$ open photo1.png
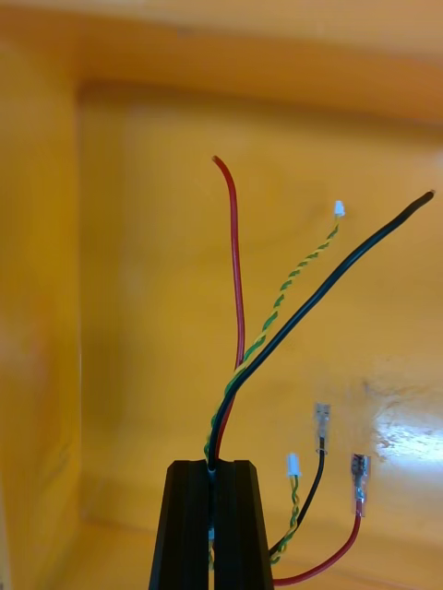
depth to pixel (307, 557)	0.24 meters
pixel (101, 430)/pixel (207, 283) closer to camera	pixel (207, 283)
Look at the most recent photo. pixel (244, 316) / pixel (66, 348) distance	0.09 meters
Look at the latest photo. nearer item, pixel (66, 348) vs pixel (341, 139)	pixel (341, 139)
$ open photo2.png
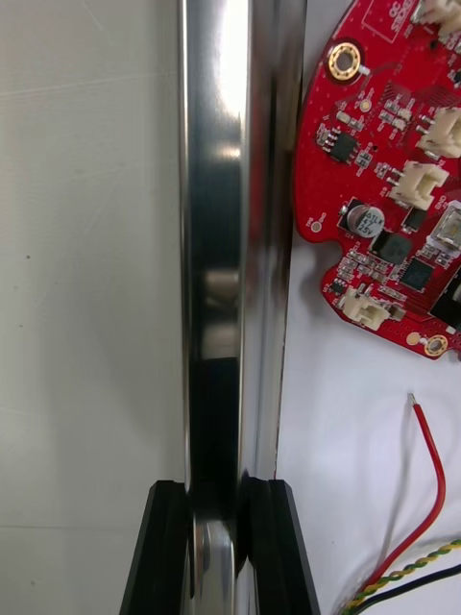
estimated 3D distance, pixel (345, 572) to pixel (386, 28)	0.15 meters
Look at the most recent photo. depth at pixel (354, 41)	0.08 meters
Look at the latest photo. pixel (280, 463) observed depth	0.11 meters
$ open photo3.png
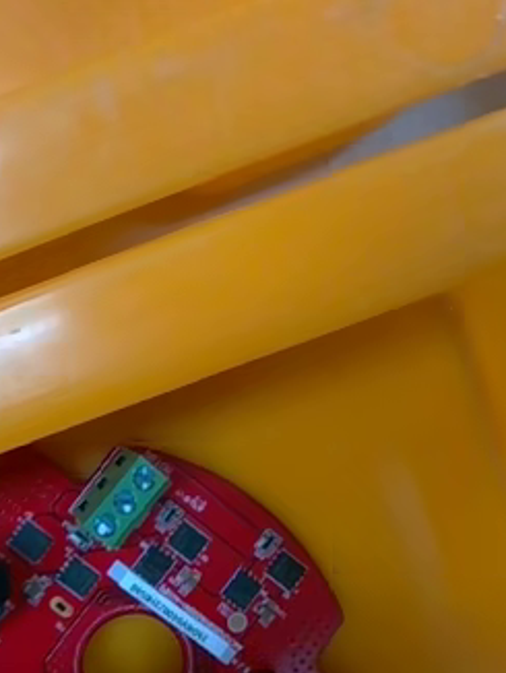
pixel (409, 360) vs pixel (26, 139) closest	pixel (26, 139)
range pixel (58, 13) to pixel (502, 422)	0.11 meters
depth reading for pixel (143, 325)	0.08 meters
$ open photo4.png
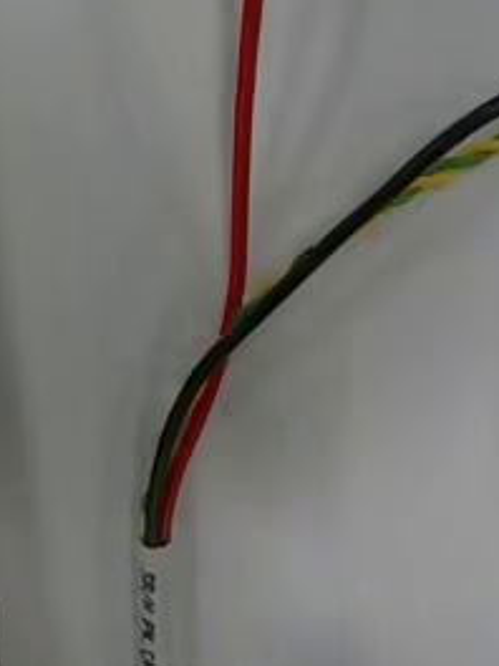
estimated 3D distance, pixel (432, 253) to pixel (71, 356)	0.04 meters
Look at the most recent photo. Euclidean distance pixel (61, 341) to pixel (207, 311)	0.02 meters
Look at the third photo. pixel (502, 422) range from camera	0.15 meters
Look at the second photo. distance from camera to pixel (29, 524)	0.13 meters
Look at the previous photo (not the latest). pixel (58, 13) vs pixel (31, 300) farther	pixel (58, 13)
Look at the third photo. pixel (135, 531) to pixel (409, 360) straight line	0.06 meters
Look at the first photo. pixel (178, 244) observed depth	0.17 meters
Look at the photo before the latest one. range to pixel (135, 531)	0.14 meters
